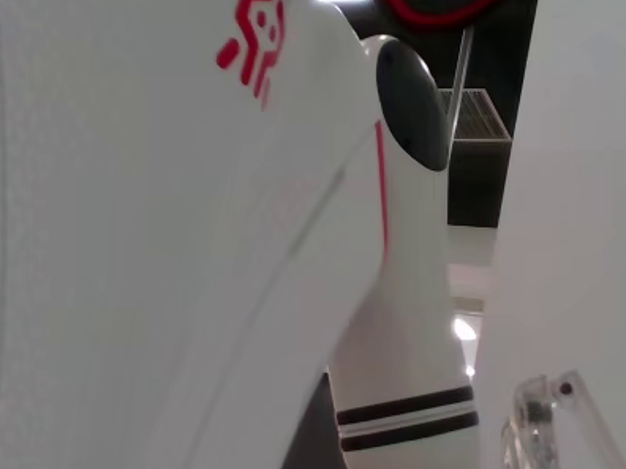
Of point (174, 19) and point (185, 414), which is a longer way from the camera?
point (185, 414)
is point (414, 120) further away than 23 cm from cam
Yes
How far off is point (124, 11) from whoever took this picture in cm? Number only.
17.9
